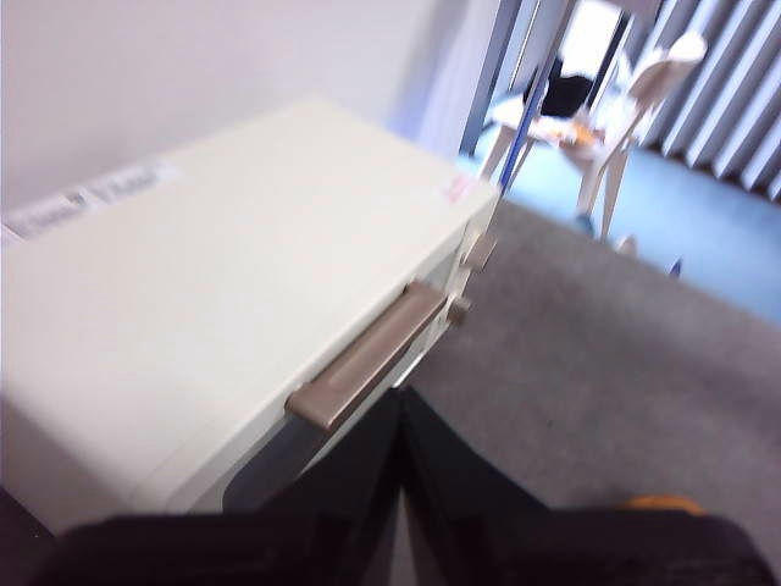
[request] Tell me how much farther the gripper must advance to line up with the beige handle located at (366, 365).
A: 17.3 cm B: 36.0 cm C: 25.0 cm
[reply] A
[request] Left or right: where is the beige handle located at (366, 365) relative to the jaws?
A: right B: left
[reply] B
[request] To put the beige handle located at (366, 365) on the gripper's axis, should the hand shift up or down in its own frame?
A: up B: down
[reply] B
